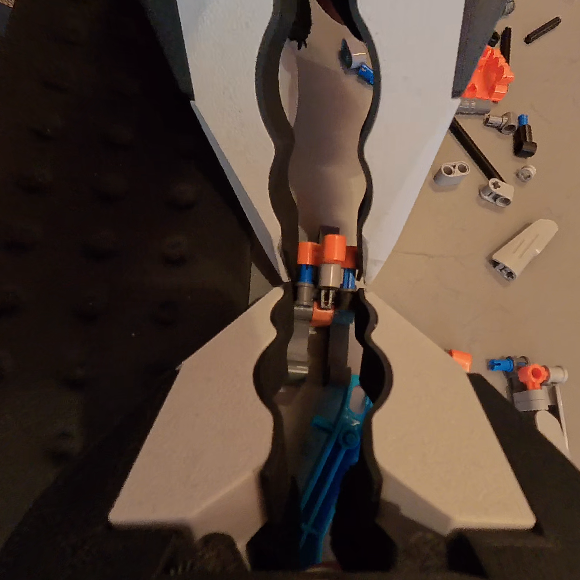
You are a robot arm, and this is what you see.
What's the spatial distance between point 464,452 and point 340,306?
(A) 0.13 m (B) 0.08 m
B
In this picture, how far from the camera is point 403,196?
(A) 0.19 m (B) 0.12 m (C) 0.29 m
B
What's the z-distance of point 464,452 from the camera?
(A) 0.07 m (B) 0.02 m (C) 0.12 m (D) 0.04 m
A
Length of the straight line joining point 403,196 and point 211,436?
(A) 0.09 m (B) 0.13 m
A
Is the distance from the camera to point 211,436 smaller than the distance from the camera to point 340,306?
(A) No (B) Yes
B
